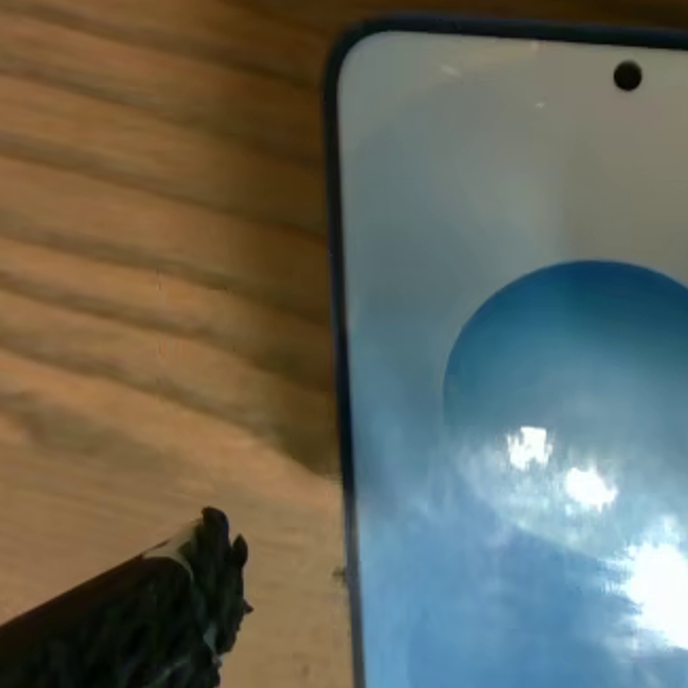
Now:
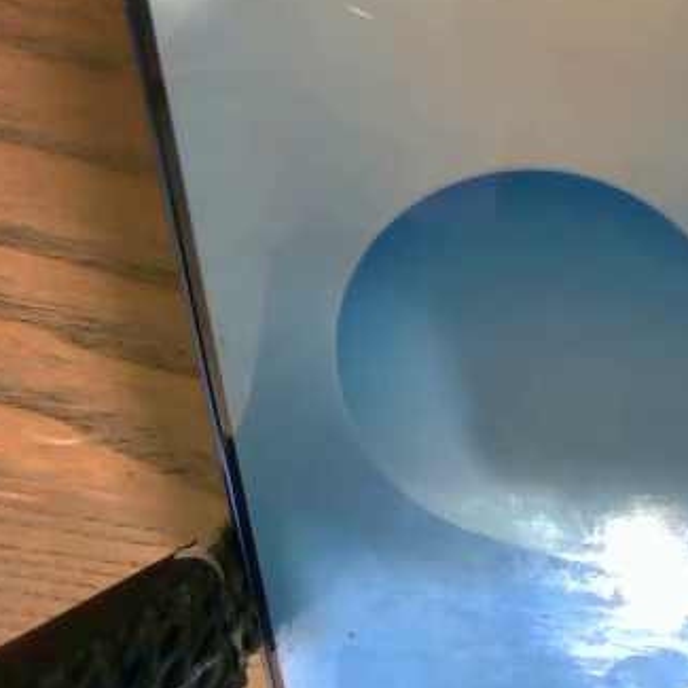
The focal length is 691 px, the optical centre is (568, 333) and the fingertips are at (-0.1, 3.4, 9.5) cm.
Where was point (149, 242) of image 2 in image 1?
[300, 283]
